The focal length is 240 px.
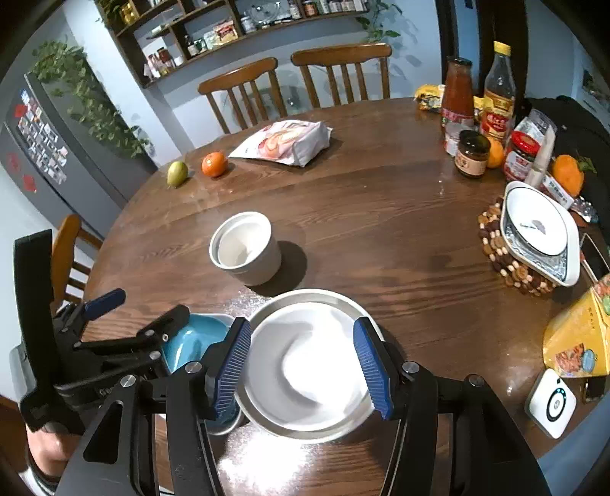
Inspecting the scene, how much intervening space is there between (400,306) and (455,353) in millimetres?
86

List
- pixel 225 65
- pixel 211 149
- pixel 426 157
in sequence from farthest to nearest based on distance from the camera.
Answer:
pixel 225 65 → pixel 211 149 → pixel 426 157

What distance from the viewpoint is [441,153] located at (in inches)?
14.09

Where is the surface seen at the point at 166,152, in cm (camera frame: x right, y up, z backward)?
(-89.4, 71.5, -123.6)

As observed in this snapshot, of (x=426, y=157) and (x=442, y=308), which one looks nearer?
(x=442, y=308)

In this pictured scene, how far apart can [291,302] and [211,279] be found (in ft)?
0.559

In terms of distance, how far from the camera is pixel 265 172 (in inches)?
17.52

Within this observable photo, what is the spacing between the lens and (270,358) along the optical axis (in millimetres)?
227

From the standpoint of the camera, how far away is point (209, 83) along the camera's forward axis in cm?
87.8

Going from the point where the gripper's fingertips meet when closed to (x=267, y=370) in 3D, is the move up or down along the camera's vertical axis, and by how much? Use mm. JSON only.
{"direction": "down", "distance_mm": 74}

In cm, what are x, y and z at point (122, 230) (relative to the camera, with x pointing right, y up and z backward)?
(-51.0, 8.7, -51.8)

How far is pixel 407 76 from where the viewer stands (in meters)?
1.006

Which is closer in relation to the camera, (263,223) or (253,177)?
(263,223)

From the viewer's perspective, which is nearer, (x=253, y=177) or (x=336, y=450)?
(x=336, y=450)

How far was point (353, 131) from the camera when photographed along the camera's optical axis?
1.497 feet

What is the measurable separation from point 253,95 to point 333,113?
32.26 inches

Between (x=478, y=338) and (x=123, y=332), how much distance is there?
0.546m

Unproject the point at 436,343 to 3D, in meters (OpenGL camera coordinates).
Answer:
(0.143, -0.089, -0.213)

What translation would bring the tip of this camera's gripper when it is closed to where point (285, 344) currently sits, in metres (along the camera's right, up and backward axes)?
(-0.019, -0.051, -0.107)

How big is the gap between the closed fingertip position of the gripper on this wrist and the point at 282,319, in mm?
95

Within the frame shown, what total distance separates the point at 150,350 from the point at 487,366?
30.9 cm

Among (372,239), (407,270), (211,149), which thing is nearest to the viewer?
(407,270)

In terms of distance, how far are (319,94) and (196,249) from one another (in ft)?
4.227

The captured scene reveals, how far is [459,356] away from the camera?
0.197 metres

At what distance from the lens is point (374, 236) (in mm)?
302

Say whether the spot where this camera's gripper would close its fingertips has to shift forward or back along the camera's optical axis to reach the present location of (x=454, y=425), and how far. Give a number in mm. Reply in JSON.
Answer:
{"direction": "back", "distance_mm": 73}

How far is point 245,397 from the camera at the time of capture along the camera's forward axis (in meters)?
0.182
